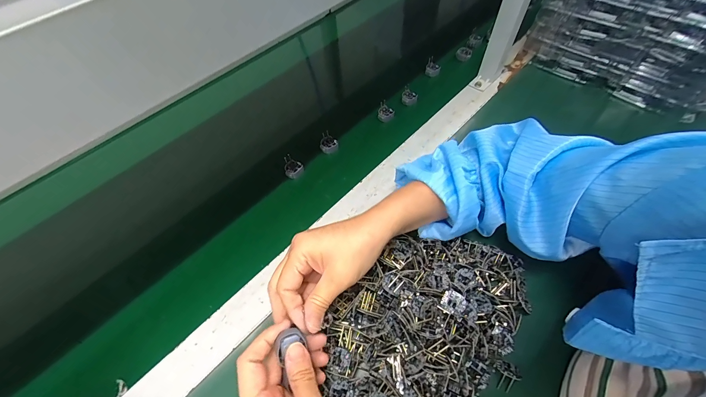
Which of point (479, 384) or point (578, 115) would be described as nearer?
point (479, 384)

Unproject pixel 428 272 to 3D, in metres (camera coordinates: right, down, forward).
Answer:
(0.086, 0.084, 0.340)

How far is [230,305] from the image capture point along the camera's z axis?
358 millimetres

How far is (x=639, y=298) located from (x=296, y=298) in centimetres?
24.4

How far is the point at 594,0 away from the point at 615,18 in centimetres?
4.1

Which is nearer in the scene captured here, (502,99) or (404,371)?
(404,371)

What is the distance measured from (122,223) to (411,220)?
0.90m

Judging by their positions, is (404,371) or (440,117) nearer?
(404,371)

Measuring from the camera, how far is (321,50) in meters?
0.81

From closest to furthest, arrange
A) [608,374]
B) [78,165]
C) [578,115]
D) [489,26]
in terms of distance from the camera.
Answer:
[608,374]
[578,115]
[489,26]
[78,165]

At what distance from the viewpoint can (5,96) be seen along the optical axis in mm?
476

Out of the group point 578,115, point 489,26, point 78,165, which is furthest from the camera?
point 78,165

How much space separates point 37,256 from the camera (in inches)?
32.61

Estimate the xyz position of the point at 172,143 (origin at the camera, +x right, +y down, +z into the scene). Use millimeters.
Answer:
(-493, -150, 821)

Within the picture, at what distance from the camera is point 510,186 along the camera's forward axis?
0.32 metres

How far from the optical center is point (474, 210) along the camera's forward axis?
31.8cm

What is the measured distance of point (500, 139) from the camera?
1.151ft

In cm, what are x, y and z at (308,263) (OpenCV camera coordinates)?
(-4.0, 5.7, 26.7)

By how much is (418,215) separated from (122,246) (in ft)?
3.10

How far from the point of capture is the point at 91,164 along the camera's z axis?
76.9 centimetres

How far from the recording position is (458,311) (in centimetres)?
31.5

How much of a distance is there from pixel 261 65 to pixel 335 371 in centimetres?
76.0

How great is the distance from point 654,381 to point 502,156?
22.3 centimetres
